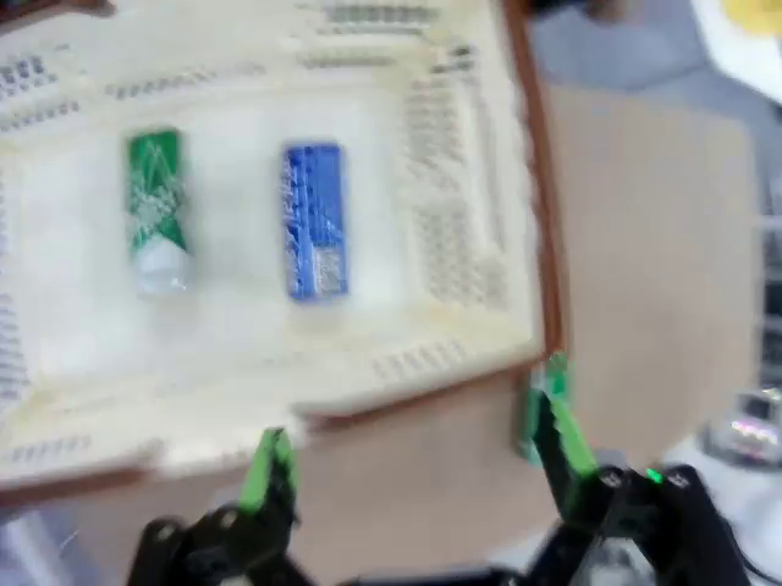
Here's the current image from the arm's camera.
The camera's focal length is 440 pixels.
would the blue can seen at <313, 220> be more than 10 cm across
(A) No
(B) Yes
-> (A)
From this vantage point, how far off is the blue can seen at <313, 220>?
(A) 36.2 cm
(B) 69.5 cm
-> (A)
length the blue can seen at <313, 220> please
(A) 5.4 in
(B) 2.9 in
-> (A)
